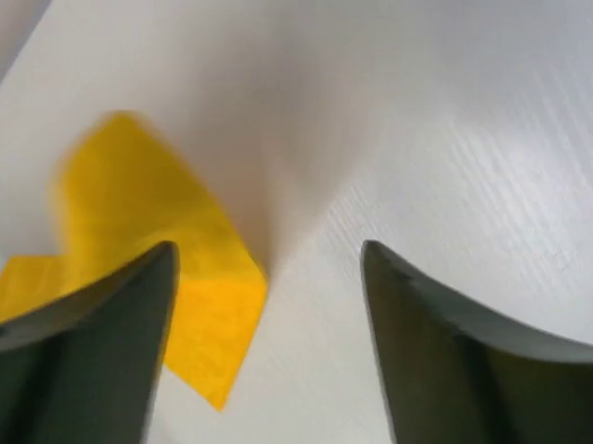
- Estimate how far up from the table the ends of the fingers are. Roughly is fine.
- Approx. 10cm
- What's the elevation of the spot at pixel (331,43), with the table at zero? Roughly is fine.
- Approx. 0cm
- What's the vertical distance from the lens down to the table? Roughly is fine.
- Approx. 20cm
